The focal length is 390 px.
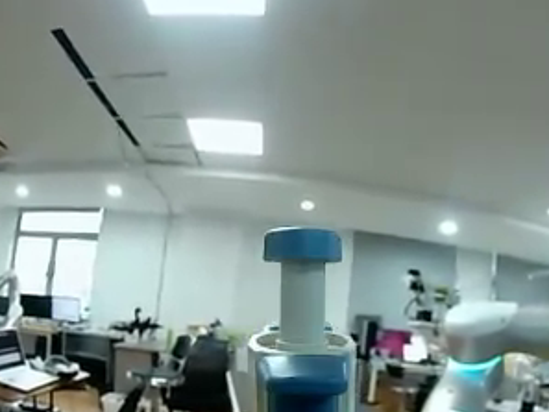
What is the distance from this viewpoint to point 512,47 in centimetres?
166.2

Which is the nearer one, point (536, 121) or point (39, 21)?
point (39, 21)

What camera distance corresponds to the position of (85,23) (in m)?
1.823

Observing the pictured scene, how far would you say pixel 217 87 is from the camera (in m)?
2.576

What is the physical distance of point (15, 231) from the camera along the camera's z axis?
557.3 cm

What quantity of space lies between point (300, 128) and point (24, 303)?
4774mm

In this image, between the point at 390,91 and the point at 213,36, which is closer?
the point at 213,36

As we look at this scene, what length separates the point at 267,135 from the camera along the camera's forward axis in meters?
3.281

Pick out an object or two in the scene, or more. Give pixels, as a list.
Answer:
- white-and-blue pipette [298,405]

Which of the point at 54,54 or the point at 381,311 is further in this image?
the point at 381,311

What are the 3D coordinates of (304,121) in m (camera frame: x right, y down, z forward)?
(0.215, -0.657, 2.956)

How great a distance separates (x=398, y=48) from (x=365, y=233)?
12.901ft

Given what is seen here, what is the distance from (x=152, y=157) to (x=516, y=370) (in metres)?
4.505

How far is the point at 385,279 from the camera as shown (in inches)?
213.65

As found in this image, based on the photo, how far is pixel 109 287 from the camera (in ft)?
17.005

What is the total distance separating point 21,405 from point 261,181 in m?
3.033

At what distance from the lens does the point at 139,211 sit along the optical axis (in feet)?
18.136

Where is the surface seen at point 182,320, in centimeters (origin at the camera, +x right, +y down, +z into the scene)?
(-126.5, 150.4, 504.4)
